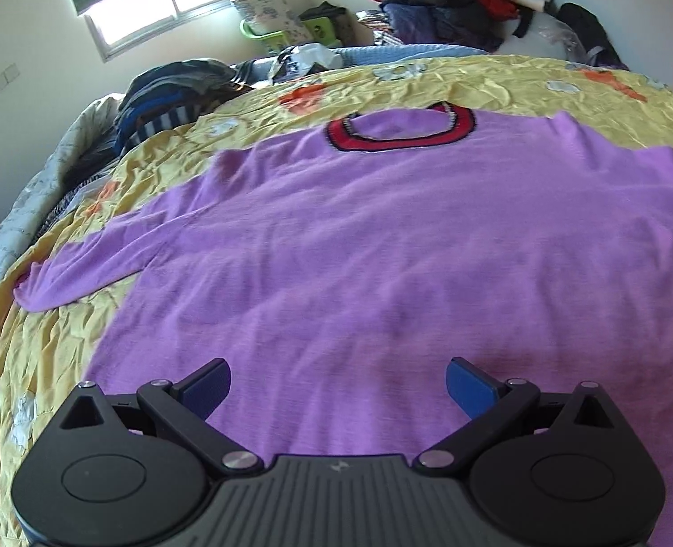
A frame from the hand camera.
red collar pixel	<402, 144>
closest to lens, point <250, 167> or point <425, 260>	point <425, 260>
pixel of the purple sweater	<366, 260>
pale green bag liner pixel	pale green bag liner not found
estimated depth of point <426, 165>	0.285 metres
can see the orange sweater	N
